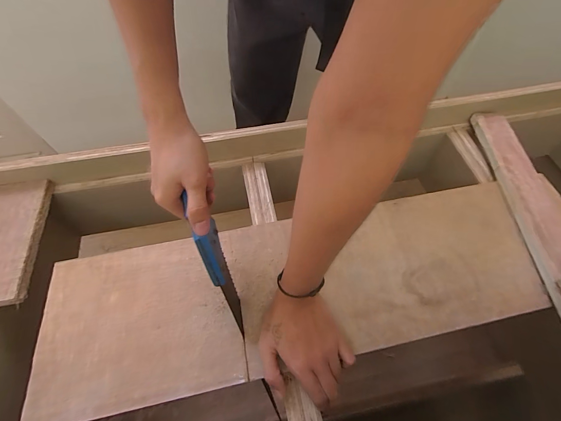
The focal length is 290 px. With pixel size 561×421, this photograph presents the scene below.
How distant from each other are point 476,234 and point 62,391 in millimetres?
583

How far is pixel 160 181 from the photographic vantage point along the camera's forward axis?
11.80 inches

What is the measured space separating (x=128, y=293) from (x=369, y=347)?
32.8cm

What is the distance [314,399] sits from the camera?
32.6 cm

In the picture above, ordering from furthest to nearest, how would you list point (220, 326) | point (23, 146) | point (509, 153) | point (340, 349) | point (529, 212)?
1. point (23, 146)
2. point (509, 153)
3. point (529, 212)
4. point (220, 326)
5. point (340, 349)

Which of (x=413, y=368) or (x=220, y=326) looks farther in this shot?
(x=413, y=368)

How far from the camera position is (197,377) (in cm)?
34.6

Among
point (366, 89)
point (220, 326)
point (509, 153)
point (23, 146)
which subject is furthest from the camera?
point (23, 146)

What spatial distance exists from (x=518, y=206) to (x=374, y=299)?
10.96 inches

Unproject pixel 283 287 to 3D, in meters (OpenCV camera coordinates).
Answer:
(0.005, 0.088, 0.332)

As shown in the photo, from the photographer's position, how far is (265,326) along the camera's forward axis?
1.165ft

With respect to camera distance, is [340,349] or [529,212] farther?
[529,212]

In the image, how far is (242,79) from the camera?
2.052ft

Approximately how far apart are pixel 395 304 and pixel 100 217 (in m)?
0.613

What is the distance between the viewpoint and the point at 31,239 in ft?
1.445

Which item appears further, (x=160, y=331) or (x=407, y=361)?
(x=407, y=361)

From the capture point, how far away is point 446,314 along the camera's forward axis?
1.241ft

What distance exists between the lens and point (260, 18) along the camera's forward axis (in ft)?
1.644

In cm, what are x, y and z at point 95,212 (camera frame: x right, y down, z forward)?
(-39.1, 0.5, 63.7)

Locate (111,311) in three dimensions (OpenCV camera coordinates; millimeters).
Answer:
(-222, 134, 396)

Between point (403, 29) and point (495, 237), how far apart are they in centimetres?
41.5

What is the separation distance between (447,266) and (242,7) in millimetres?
544

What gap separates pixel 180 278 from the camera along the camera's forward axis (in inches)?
16.40
